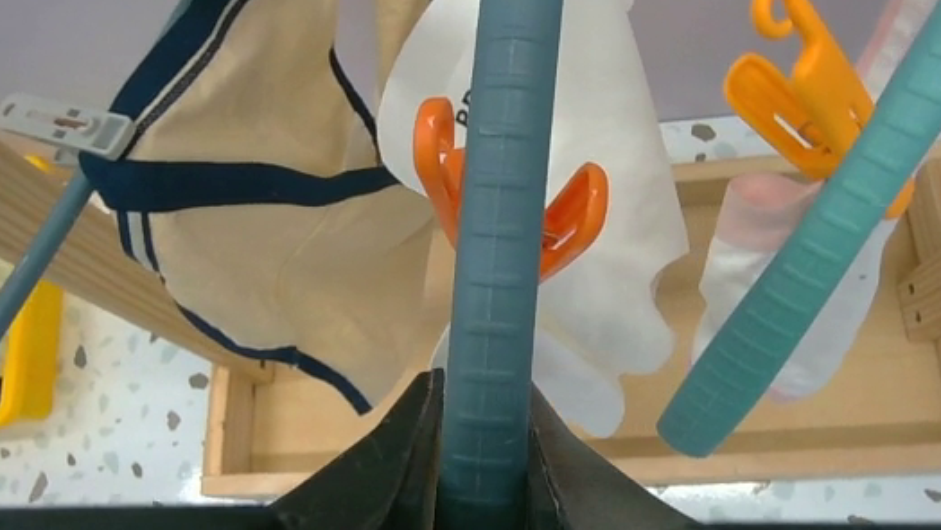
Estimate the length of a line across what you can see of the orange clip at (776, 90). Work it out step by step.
Actual size ≈ 2.8 cm
Endpoints: (740, 115), (840, 49)
Apparent size = sqrt((840 - 740)^2 + (115 - 49)^2) = 120 px
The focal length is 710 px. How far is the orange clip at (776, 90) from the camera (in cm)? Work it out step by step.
Depth = focal length * actual size / apparent size = 710 * 2.8 / 120 = 16.6 cm
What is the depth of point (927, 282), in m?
0.50
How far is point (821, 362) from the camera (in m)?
0.28
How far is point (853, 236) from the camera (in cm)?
12.3
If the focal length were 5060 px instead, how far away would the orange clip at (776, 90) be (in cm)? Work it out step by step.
Depth = focal length * actual size / apparent size = 5060 * 2.8 / 120 = 118.1 cm
